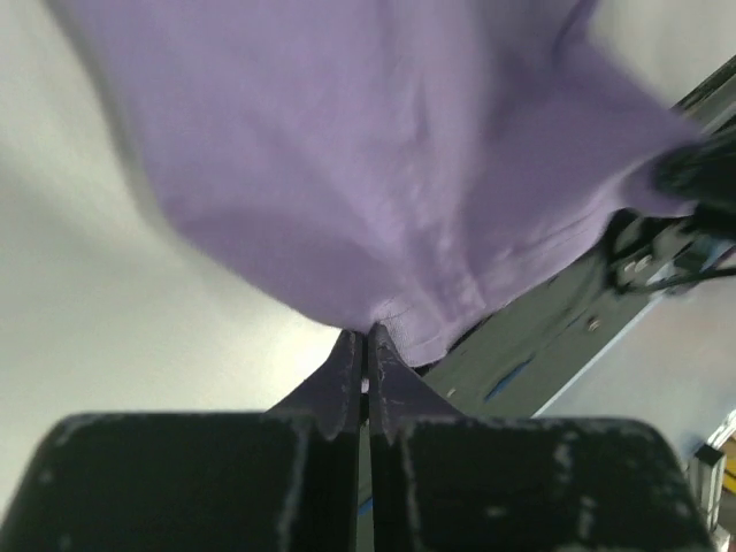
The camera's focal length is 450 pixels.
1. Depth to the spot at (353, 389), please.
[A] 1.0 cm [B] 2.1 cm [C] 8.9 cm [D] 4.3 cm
C
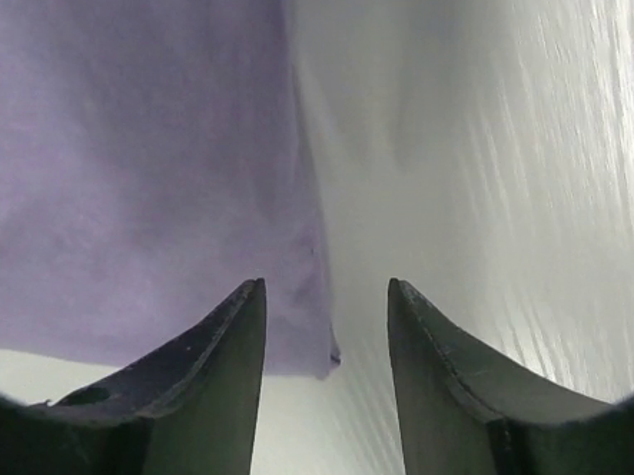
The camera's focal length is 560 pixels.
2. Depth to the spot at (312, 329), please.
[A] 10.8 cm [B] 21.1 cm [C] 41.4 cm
B
